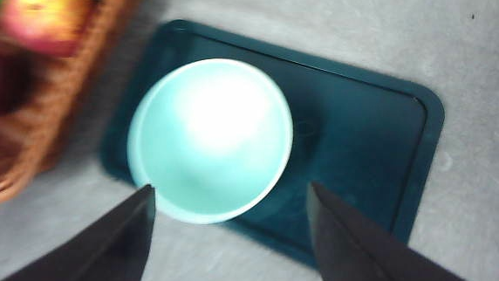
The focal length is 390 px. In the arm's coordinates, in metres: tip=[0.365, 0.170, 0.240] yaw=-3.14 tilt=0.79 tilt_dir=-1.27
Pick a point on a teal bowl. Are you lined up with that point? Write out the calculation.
Teal bowl: pixel (209, 138)
Going straight down, the gripper lands at: (302, 232)
Gap right in the picture ≈ -0.074 m
Gap up in the picture ≈ 0.078 m
Picture right, in the arm's axes = (cos(yaw), sin(yaw)) = (cos(-3.14), sin(-3.14)) = (-1.000, -0.002)
Picture up, in the arm's axes = (-sin(yaw), cos(yaw)) = (0.002, -1.000)
Move = gap right × picture right + gap up × picture up = -0.074 × (-1.000, -0.002) + 0.078 × (0.002, -1.000) = (0.074, -0.078) m
Target = tip + move = (0.365, 0.170) + (0.074, -0.078) = (0.439, 0.092) m
Length of the move = √(0.074² + (-0.078)²) = 0.108 m
Lined up (within 0.02 m)? 0.108 ≥ 0.02, so no
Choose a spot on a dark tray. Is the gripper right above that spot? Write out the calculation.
Dark tray: pixel (368, 126)
Going straight down, the gripper lands at: (302, 232)
Gap right in the picture ≈ 0.058 m
Gap up in the picture ≈ 0.082 m
Picture right, in the arm's axes = (cos(yaw), sin(yaw)) = (cos(-3.14), sin(-3.14)) = (-1.000, -0.002)
Picture up, in the arm's axes = (-sin(yaw), cos(yaw)) = (0.002, -1.000)
Move = gap right × picture right + gap up × picture up = 0.058 × (-1.000, -0.002) + 0.082 × (0.002, -1.000) = (-0.058, -0.082) m
Target = tip + move = (0.365, 0.170) + (-0.058, -0.082) = (0.307, 0.088) m
Length of the move = √((-0.058)² + (-0.082)²) = 0.100 m
Lined up (within 0.02 m)? 0.100 ≥ 0.02, so no
